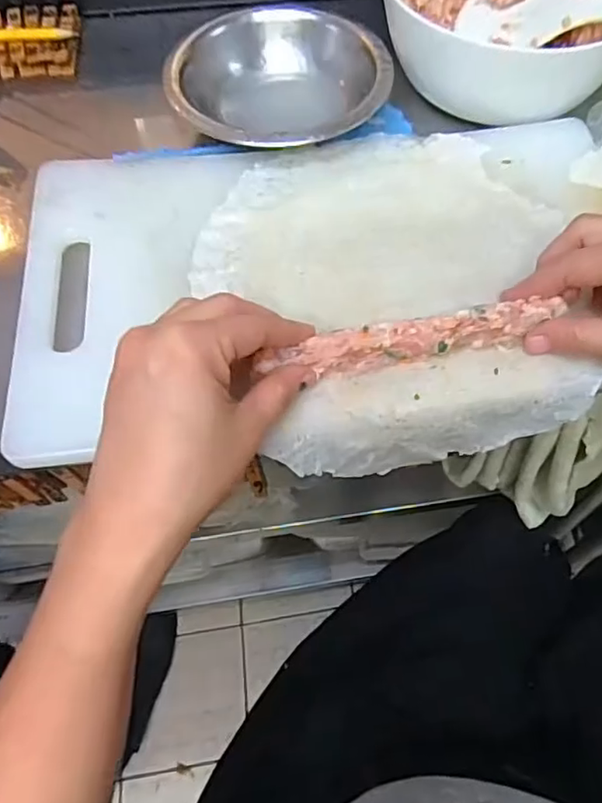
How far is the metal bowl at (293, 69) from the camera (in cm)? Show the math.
Opposite edges: (163, 78), (394, 78)
Actual span ≈ 16.2 cm
Span in the image = 394 − 163 = 231 px
Focal length ≈ 580 px
Depth = focal length × actual span ÷ span in the image = 580 × 16.2 ÷ 231 = 40.7 cm
